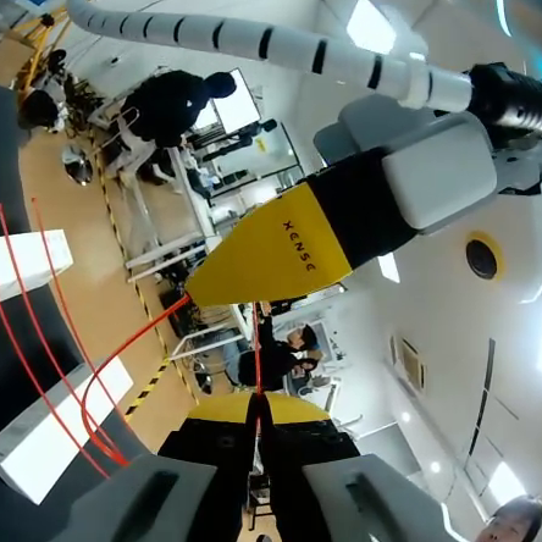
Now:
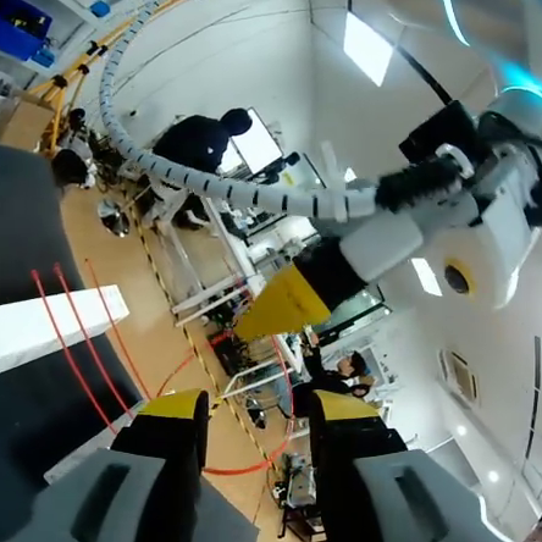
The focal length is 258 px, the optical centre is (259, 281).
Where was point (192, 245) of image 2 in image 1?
[153, 201]
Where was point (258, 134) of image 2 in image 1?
[239, 98]
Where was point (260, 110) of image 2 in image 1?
[246, 74]
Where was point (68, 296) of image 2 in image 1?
[7, 239]
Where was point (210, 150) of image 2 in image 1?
[189, 103]
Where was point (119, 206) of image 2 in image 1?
[84, 153]
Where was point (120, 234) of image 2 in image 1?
[81, 183]
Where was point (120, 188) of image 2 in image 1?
[88, 135]
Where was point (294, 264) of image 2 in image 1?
[306, 182]
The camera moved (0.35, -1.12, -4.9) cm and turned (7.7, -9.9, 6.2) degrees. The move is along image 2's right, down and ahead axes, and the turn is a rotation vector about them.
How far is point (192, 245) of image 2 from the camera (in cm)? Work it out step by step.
In image 1: (153, 201)
Lens distortion: too large to triangulate
Depth by eye ≈ 322.5 cm
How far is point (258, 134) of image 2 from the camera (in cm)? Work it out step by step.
In image 1: (239, 98)
Lens distortion: too large to triangulate
Depth by eye ≈ 210.6 cm
